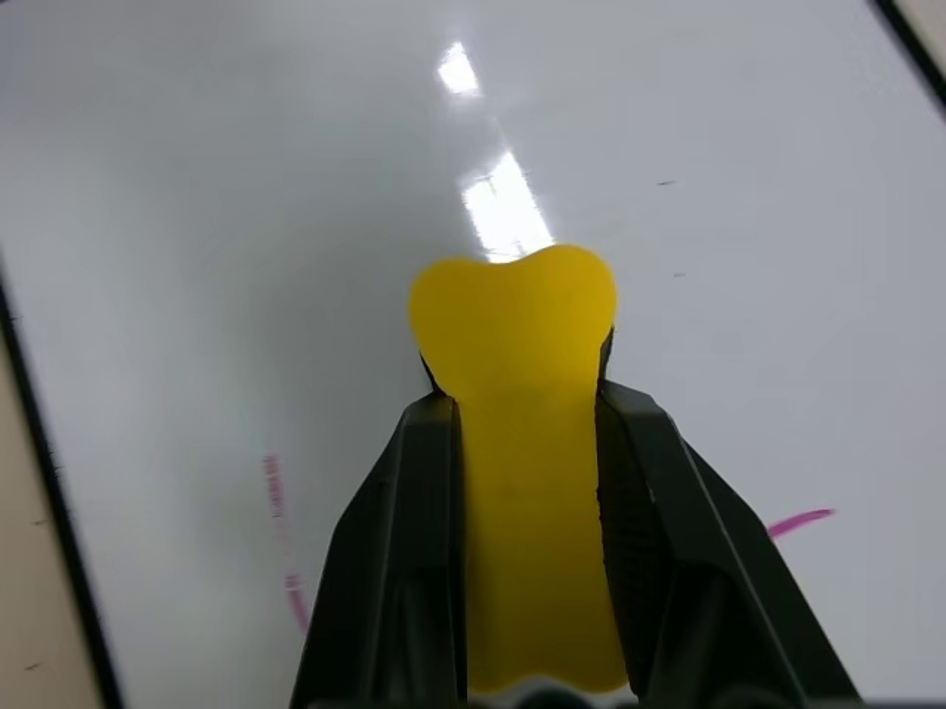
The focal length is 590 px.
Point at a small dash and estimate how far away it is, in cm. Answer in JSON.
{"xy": [800, 520], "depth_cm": 11.1}
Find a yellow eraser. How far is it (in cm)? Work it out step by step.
Location: (510, 318)
Edges: (511, 261), (522, 681)
Apparent span = √((522 - 511)² + (681 - 261)²) = 420 px
True span ≈ 6.3 cm
Distance from the camera = focal length · true span / apparent span = 590 · 6.3 / 420 = 8.8 cm
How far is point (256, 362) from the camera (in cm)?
11.7
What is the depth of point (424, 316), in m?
0.093
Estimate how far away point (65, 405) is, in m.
0.119
